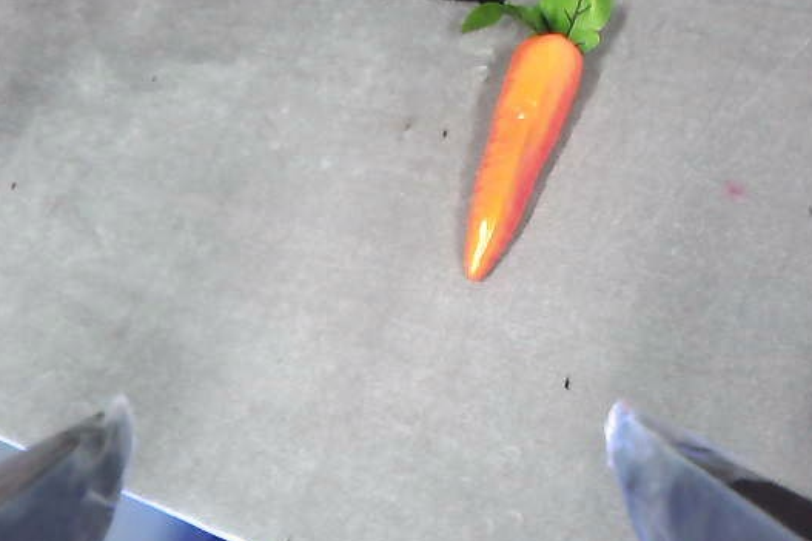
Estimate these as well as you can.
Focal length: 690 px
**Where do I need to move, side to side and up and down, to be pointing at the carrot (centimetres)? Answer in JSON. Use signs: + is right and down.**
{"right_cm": 11.0, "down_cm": -7.4}

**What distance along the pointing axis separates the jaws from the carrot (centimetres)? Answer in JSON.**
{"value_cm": 30.4}

